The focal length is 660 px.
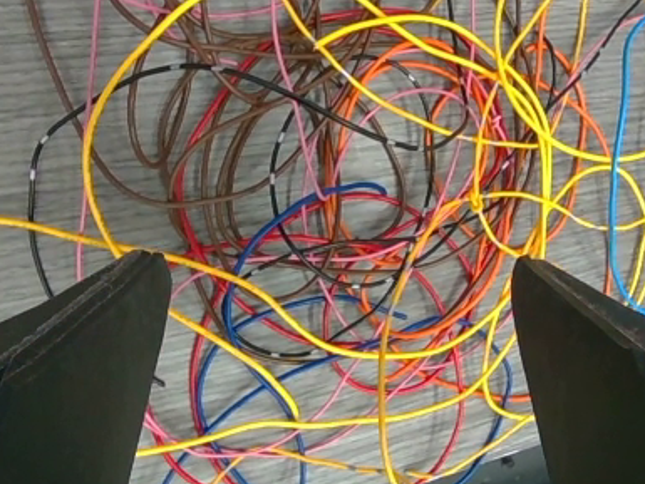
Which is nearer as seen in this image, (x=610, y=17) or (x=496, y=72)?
(x=496, y=72)

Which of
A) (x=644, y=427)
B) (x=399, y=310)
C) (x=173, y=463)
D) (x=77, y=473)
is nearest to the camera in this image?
(x=644, y=427)

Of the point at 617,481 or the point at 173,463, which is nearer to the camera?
the point at 617,481

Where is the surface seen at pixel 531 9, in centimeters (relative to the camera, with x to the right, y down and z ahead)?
(7.8, -8.7, 23.6)

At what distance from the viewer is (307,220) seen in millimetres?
224

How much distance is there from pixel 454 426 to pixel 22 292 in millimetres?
163

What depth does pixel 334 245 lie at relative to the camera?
21.4cm

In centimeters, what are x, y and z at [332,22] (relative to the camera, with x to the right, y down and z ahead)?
(0.3, -7.1, 20.8)

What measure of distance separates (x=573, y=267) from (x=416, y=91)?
0.111 metres

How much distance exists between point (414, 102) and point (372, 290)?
69 mm

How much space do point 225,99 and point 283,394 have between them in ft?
0.320

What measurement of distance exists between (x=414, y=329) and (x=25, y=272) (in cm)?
12.6

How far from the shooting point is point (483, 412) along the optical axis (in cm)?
27.2

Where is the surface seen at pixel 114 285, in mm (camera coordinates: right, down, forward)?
(-37, 8, 120)

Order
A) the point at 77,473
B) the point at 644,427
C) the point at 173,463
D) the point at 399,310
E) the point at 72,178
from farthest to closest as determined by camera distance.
the point at 399,310 → the point at 173,463 → the point at 72,178 → the point at 77,473 → the point at 644,427

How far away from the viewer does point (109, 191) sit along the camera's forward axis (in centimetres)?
20.2

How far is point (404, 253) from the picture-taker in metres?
0.231

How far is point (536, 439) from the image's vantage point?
0.287 m

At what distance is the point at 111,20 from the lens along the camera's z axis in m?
0.190

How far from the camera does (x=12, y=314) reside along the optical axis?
201 millimetres

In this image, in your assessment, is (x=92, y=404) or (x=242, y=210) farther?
(x=242, y=210)

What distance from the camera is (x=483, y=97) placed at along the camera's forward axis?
0.225 m

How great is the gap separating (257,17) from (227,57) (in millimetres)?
16
